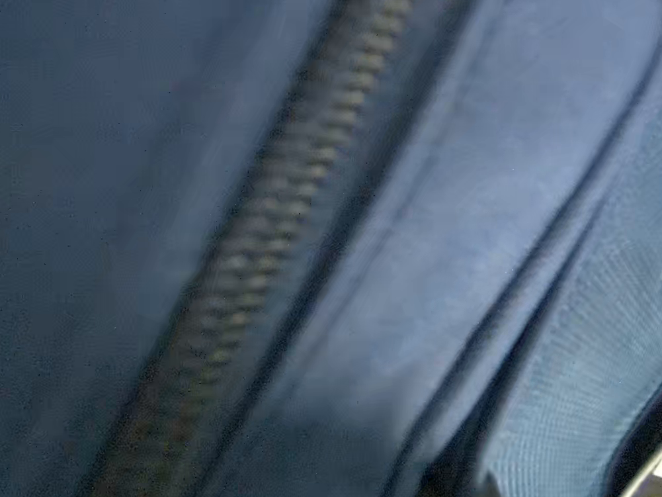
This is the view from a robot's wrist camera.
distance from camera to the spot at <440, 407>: 8.5 centimetres
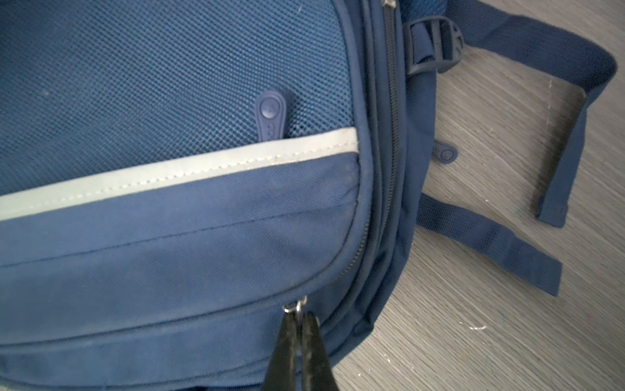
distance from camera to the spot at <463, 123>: 17.5 centimetres
